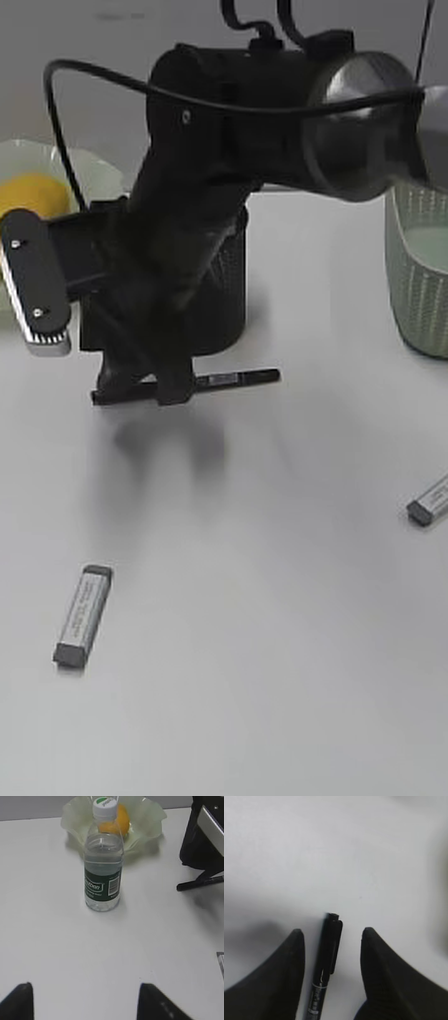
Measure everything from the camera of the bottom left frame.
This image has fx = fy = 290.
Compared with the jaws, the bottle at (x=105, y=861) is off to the right.
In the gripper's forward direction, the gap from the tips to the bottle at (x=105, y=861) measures 12.3 inches.
